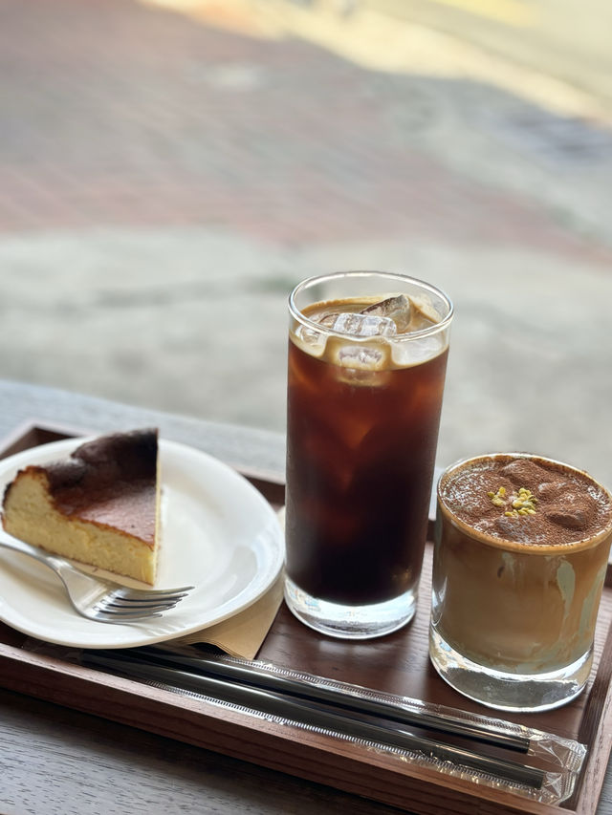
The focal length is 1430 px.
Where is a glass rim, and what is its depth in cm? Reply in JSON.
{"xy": [370, 273], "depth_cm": 59.0}
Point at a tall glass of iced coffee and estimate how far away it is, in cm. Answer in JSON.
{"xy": [362, 446], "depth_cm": 56.3}
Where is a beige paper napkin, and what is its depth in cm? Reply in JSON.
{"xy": [242, 626], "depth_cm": 58.6}
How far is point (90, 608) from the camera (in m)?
0.59
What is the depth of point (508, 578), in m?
0.53
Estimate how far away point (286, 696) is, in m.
0.54
